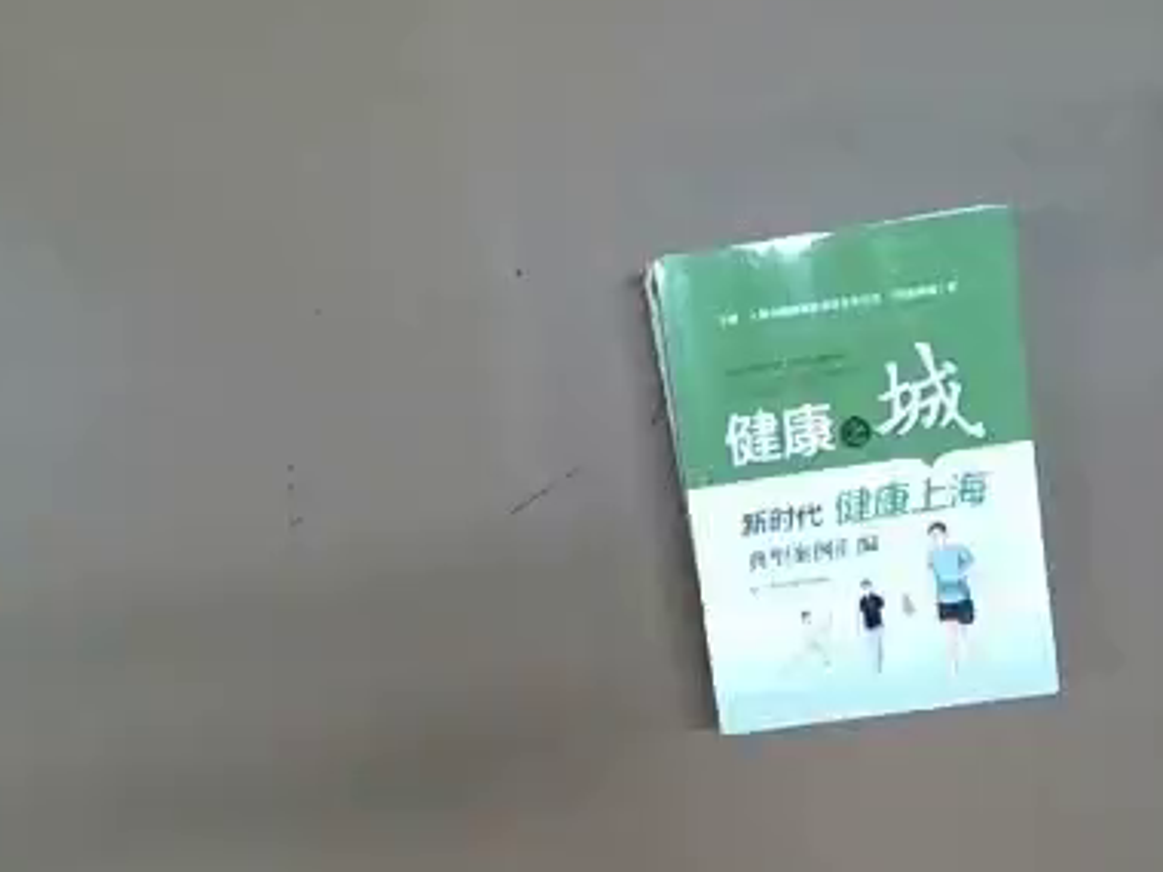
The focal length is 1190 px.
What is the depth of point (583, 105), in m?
0.596
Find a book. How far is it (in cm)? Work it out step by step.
Position in the image: (843, 365)
Opposite edges: (827, 233), (888, 713)
Apparent span = √((888 - 827)² + (713 - 233)²) = 484 px
True span ≈ 23.9 cm
Depth = focal length · true span / apparent span = 1190 · 23.9 / 484 = 58.8 cm
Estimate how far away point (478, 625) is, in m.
0.635
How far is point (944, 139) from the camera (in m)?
0.600
